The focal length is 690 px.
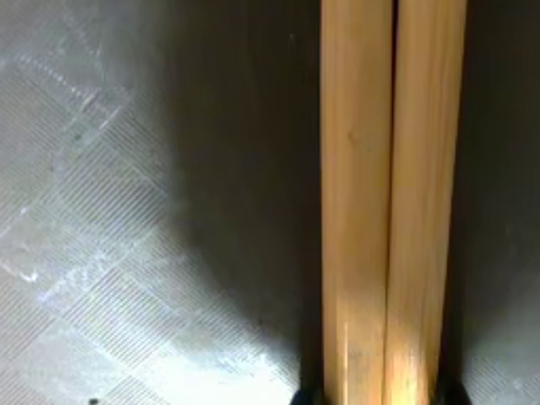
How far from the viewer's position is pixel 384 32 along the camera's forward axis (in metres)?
0.069

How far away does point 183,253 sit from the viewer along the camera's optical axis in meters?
0.089

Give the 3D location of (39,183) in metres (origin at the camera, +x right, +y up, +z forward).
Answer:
(-0.027, 0.002, 0.087)

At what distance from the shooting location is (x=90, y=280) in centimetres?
9.3

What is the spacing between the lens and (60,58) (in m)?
0.080

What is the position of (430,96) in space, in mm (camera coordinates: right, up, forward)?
(17, 11, 70)

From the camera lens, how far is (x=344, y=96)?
0.235 ft

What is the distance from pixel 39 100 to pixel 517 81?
0.054 metres

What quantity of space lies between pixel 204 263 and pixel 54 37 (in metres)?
0.032

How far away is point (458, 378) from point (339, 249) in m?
0.028

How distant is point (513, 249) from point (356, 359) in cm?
2.4

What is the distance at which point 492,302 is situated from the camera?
85 mm

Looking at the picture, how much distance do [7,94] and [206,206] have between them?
0.026 meters

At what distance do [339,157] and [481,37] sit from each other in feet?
0.065

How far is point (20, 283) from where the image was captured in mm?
94

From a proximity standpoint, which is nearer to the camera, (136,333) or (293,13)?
(293,13)

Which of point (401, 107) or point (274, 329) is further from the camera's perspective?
point (274, 329)

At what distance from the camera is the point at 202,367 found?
96 millimetres

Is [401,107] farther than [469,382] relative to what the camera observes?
No

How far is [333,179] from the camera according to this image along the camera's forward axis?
2.98 inches

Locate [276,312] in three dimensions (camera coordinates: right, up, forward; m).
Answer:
(0.001, -0.014, 0.091)
